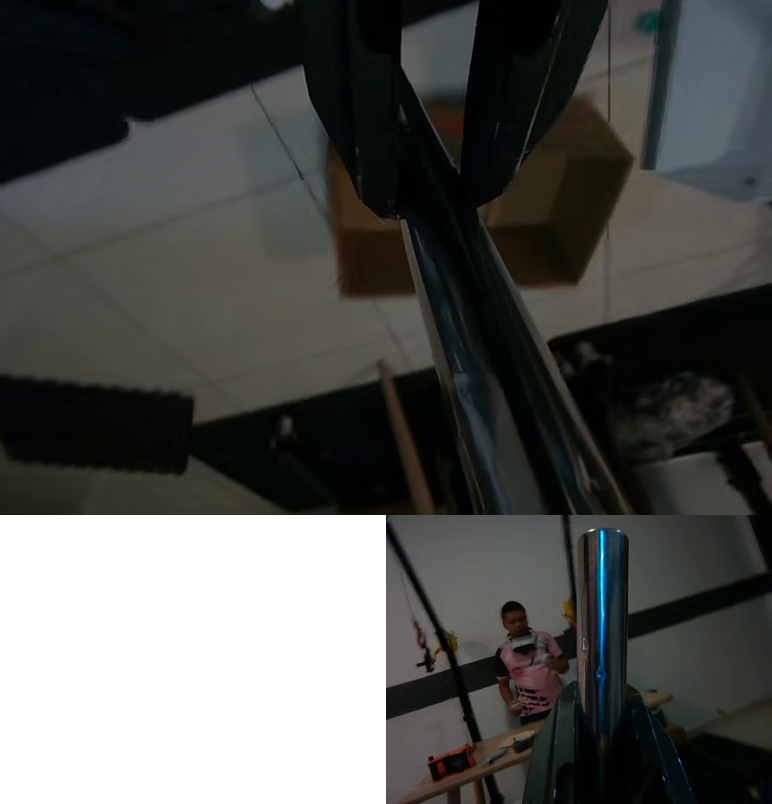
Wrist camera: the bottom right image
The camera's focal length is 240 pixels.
Relative to the camera, is the worktop near [477, 756] farther off than the person near [528, 671]? Yes or no?
no
The surface at [537, 641] and the surface at [592, 693]: which of them is farther from the lens?
surface at [537, 641]
i need the depth for the surface at [592, 589]
Measure in cm. Just the number.
7.5
Quick check: how far is the person near [528, 671] from the worktop near [477, 756]? Measure in cm. Just the number.
54.5
distance camera the surface at [639, 710]
Measure in cm. Just the number.
7.9
